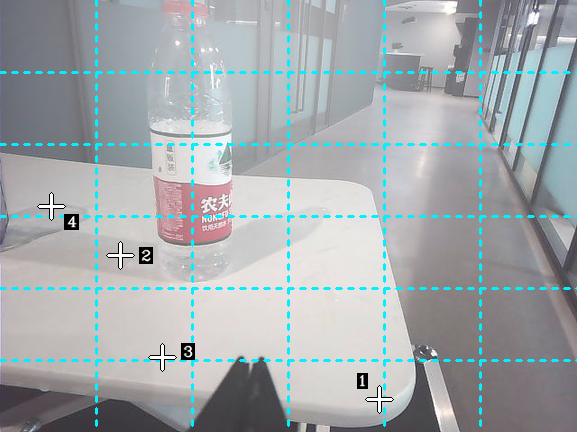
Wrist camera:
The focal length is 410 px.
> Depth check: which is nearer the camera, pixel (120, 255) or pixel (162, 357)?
pixel (162, 357)
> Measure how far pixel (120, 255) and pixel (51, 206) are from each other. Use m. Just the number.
0.170
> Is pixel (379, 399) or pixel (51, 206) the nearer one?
pixel (379, 399)
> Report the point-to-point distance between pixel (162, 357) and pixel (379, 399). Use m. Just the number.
0.142
